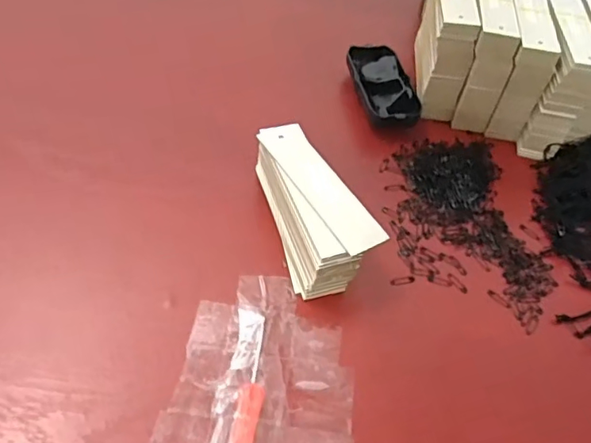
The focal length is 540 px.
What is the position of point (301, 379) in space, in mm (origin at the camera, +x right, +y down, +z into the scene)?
(4, 101, 343)

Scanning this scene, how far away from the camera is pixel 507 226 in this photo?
0.444 meters

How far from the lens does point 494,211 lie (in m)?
0.451

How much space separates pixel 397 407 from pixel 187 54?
508 millimetres

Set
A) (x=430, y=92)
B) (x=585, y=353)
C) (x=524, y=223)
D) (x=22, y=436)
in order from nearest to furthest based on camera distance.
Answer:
(x=22, y=436) → (x=585, y=353) → (x=524, y=223) → (x=430, y=92)

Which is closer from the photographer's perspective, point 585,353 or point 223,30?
point 585,353

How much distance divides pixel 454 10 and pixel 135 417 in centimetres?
40.1

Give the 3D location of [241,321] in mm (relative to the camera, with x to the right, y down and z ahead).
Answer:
(-36, 68, 365)

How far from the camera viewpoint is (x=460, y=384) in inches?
14.11

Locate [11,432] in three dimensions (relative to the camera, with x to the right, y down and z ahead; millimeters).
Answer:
(-158, 117, 306)

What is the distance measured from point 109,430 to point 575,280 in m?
0.348

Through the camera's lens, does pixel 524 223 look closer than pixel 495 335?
No

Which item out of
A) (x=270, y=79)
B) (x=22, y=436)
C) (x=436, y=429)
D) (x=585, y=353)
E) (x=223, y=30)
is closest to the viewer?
(x=22, y=436)

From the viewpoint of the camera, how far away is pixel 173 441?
12.41 inches

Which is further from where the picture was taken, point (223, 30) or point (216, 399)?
point (223, 30)

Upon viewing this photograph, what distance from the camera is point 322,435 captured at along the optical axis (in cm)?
32.3

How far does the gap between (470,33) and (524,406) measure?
0.983 feet

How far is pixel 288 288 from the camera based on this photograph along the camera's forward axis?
1.263 ft

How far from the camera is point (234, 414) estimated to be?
1.062ft

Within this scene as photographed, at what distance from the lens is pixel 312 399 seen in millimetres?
337

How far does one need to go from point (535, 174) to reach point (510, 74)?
94 millimetres

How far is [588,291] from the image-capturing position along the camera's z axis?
1.336 ft

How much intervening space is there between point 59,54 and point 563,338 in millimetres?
597
